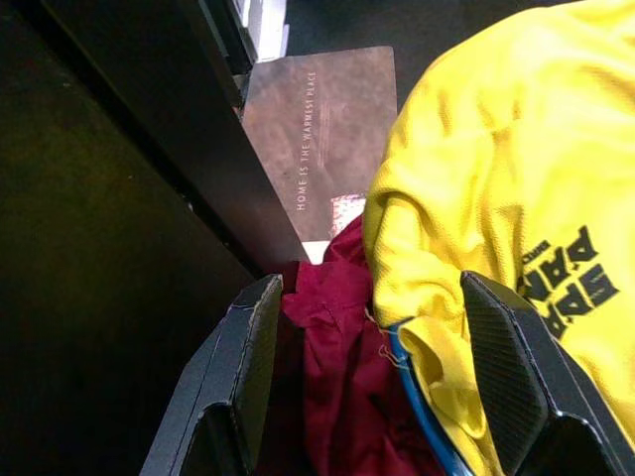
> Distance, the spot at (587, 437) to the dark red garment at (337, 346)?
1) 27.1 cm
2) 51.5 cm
1
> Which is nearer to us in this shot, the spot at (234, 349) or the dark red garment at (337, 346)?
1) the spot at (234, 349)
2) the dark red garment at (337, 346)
1
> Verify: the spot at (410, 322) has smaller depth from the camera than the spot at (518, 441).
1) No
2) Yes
1
